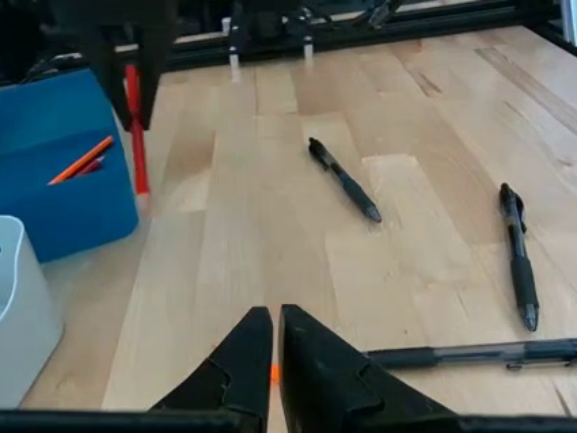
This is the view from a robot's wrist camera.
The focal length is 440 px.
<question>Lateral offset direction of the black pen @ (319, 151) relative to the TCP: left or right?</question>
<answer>In the photo, the black pen @ (319, 151) is found to the right of the gripper.</answer>
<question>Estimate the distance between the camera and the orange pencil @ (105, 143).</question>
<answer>The camera is separated from the orange pencil @ (105, 143) by 47.7 cm.</answer>
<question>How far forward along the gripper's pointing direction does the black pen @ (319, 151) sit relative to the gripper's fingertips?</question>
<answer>Projected onto the approach axis, the distance from the fingertips to the black pen @ (319, 151) comes to 31.7 cm.</answer>
